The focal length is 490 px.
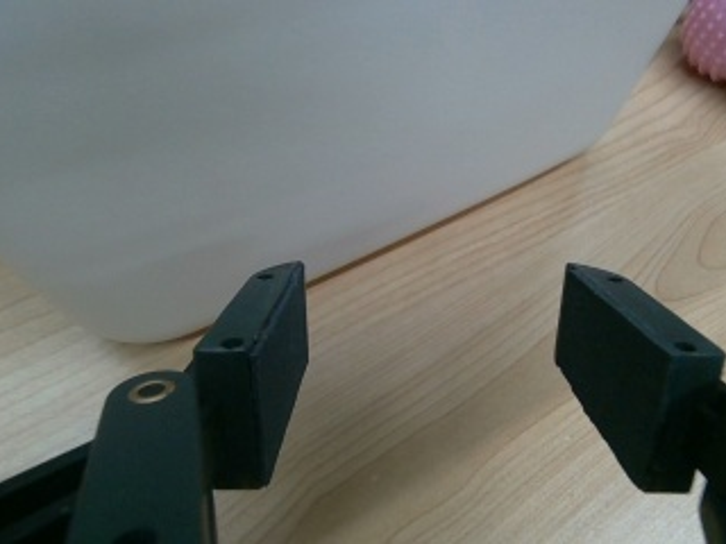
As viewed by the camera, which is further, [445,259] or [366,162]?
[445,259]

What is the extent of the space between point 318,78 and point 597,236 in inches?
5.97

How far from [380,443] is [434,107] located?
107 mm

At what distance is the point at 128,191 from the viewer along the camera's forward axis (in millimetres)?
110

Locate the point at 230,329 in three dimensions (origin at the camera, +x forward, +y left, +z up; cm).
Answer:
(7.7, 2.0, -0.9)

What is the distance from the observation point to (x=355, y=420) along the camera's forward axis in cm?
16.5

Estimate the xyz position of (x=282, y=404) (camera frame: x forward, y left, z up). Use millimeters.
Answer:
(84, 14, -23)

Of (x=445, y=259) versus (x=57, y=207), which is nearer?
(x=57, y=207)

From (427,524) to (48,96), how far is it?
0.144 meters

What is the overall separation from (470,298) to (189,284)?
0.338 feet

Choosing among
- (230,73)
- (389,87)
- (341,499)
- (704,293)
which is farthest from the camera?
(704,293)

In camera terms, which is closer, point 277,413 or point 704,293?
point 277,413

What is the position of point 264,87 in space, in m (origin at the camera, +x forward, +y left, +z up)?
(0.105, 0.021, 0.039)

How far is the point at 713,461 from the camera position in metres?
0.066

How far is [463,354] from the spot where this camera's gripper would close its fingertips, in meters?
0.073

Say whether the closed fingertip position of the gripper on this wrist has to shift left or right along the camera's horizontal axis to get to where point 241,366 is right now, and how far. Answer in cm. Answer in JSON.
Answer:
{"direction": "left", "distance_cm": 3.2}

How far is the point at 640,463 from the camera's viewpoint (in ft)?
0.242

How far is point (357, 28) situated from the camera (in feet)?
0.339

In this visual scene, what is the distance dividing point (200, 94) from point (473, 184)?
0.118 m

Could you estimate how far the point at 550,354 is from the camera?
0.588 ft

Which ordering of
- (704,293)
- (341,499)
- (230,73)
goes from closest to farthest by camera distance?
(230,73) < (341,499) < (704,293)

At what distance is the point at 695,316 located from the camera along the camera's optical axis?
190 millimetres

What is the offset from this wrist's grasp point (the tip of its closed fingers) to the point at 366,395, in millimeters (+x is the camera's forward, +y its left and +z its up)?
(56, 14, -35)

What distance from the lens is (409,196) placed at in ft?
0.563

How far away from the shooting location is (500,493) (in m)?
0.153

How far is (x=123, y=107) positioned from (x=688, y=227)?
0.226 m

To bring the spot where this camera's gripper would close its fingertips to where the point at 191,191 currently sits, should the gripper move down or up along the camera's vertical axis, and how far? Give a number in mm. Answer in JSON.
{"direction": "up", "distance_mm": 27}
